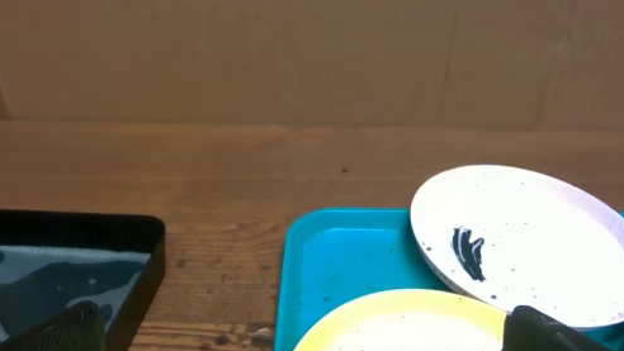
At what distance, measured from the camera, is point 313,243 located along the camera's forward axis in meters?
0.370

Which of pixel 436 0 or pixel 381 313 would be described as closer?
pixel 381 313

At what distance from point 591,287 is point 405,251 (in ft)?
0.472

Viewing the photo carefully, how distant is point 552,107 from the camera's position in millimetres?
597

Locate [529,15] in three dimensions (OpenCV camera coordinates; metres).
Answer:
(0.282, -0.207, 0.536)

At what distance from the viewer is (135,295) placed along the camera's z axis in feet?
0.929

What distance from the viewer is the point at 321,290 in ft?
1.057

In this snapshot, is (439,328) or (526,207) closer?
(439,328)

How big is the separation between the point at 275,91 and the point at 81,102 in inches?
11.52

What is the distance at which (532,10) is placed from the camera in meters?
0.533

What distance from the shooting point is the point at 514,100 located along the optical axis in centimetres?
59.3

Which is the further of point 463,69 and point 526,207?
point 463,69

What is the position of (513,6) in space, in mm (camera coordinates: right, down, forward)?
(258, -216, 531)

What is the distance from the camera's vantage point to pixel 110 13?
1.772 ft

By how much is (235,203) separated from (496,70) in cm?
40.2

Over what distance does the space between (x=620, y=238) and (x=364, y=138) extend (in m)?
0.313

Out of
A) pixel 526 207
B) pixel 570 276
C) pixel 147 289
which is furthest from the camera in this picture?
pixel 526 207

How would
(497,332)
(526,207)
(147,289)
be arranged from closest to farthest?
1. (497,332)
2. (147,289)
3. (526,207)

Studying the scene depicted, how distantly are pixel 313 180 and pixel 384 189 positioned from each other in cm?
8.1

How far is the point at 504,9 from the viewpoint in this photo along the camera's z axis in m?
0.532

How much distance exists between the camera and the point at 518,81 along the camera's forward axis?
57.9cm

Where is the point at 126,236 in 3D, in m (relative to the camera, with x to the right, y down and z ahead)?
(-0.158, 0.052, 0.345)

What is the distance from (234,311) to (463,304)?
0.166 meters
